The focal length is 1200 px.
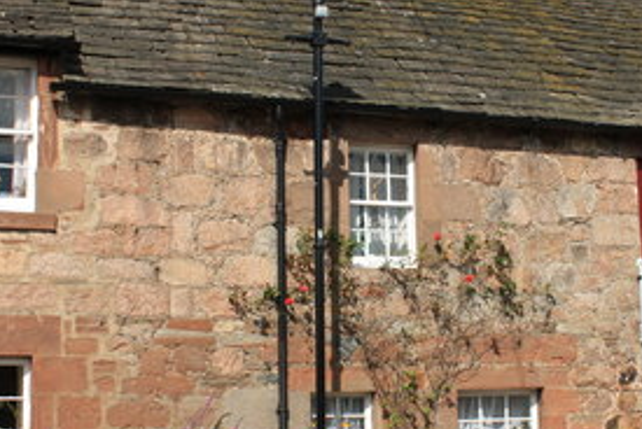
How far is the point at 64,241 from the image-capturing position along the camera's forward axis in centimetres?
1145

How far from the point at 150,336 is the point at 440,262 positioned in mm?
3131

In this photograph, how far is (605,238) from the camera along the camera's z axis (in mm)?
13169

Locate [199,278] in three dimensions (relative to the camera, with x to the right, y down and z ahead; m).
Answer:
(-1.18, 0.63, 11.75)

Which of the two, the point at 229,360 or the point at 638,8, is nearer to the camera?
the point at 229,360

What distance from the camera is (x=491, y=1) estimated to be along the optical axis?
1613 centimetres

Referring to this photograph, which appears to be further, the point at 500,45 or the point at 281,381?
the point at 500,45

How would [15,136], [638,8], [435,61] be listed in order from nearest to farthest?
[15,136] → [435,61] → [638,8]

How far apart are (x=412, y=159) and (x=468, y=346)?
6.85 ft

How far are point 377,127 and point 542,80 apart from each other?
2.49 m

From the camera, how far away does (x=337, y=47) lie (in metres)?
13.6

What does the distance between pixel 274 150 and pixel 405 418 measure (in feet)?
9.98

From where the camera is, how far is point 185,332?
1160cm

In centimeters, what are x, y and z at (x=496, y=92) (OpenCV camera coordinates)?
(197, -138, 1335)

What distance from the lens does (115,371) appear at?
11.3m

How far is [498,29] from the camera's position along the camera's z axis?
1520 centimetres

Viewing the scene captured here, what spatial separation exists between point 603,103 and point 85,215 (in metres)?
6.07

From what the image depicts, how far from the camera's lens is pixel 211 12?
1378 centimetres

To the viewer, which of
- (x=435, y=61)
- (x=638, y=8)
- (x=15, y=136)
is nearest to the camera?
(x=15, y=136)

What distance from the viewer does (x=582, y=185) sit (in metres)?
13.2

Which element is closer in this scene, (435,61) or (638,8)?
(435,61)

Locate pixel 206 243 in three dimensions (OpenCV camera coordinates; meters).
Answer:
(-1.12, 0.29, 11.83)

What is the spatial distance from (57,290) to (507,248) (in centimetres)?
471
